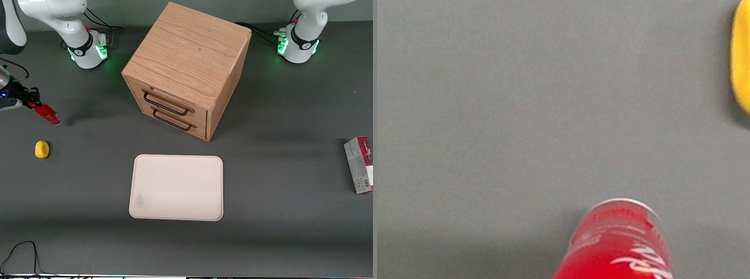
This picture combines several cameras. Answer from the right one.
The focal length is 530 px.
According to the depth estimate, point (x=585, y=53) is 36.6 centimeters from the camera.
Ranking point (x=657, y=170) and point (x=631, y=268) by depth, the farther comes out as point (x=657, y=170).
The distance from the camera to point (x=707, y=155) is 36.0 centimeters.
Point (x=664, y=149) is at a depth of 36.4 centimeters.
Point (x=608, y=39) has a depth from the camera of 36.3 centimeters.
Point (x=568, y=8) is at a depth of 36.5 centimeters.
